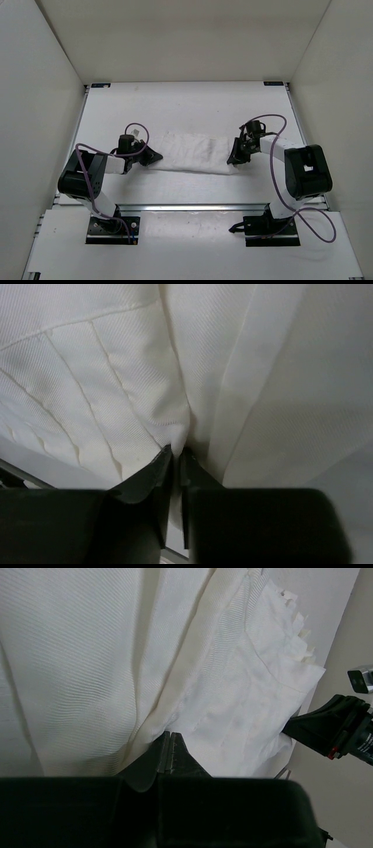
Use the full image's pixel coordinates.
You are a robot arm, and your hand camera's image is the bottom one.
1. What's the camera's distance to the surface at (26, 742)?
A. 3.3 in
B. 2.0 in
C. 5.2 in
A
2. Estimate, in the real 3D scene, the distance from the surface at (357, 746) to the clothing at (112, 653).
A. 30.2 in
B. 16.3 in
B
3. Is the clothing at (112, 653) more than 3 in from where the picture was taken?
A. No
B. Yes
B
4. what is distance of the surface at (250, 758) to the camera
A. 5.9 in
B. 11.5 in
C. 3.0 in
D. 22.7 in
B
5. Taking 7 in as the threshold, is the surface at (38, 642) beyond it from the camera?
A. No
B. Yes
A
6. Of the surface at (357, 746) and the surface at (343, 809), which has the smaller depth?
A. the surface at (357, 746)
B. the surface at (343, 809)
A
